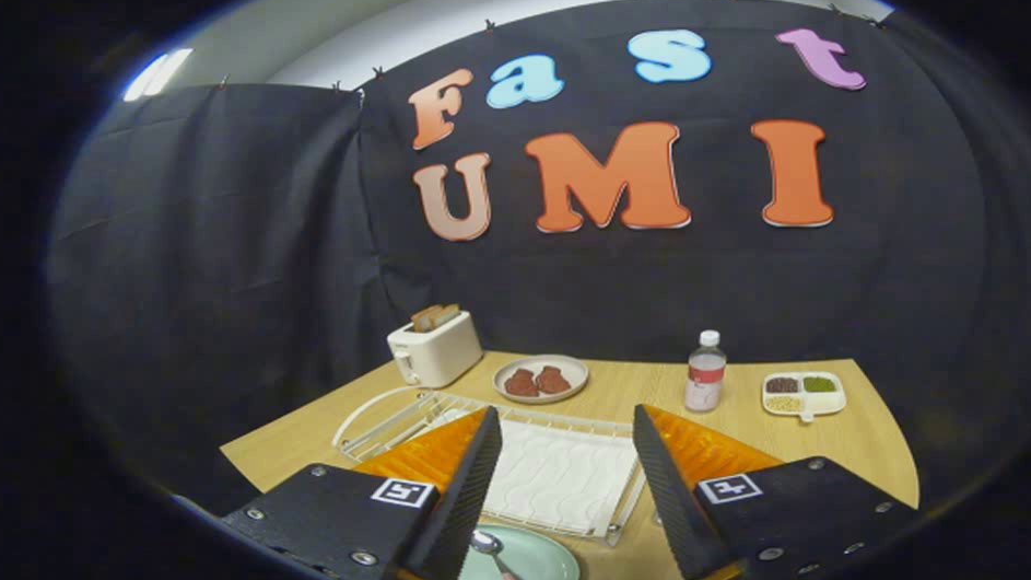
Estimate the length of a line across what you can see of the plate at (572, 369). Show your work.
Real size ≈ 20.3 cm
Edges: (493, 379), (587, 379)
Apparent size = 587 − 493 = 94 px
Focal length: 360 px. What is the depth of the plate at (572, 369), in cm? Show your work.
Distance from the camera = focal length × real size / apparent size = 360 × 20.3 / 94 = 77.7 cm
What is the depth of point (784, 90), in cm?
49.0
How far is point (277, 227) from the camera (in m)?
0.836
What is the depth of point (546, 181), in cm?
77.3
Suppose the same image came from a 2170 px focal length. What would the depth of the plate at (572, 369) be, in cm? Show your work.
Distance from the camera = focal length × real size / apparent size = 2170 × 20.3 / 94 = 468.6 cm
